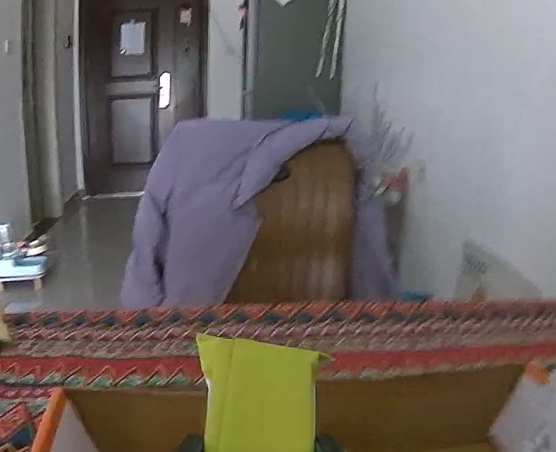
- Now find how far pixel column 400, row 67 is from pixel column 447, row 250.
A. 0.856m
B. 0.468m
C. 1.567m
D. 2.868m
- A
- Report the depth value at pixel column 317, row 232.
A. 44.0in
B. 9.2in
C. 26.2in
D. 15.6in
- A
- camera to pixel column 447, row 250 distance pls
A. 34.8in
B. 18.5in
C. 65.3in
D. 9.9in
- C
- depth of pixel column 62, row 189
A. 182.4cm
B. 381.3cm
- B
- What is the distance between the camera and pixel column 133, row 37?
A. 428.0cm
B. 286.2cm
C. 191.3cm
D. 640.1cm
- A
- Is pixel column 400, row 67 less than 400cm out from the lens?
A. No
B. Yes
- B
